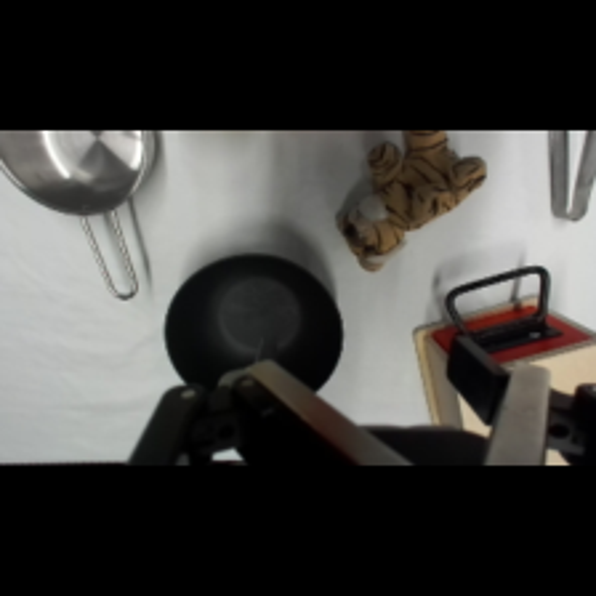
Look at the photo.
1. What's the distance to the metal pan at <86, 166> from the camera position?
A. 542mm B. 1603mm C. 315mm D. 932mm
C
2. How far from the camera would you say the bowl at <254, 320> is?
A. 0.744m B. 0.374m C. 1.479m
B
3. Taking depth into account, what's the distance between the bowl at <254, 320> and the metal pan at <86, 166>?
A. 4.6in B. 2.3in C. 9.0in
C
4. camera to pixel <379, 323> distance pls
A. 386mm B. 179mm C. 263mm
A
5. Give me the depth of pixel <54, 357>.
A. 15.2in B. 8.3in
A
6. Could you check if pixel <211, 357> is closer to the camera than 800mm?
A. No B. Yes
B
